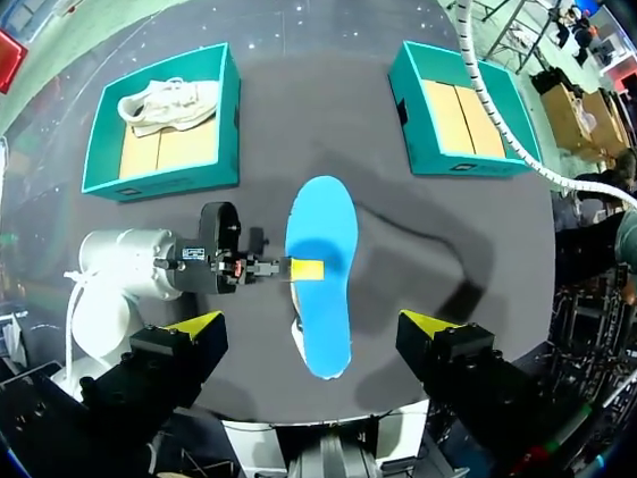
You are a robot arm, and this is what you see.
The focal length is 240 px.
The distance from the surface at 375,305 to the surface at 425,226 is 215 mm.
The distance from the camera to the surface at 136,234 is 256 mm.
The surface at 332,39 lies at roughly 520 mm from the camera.
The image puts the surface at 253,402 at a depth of 491 mm.
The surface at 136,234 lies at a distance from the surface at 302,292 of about 235 mm.
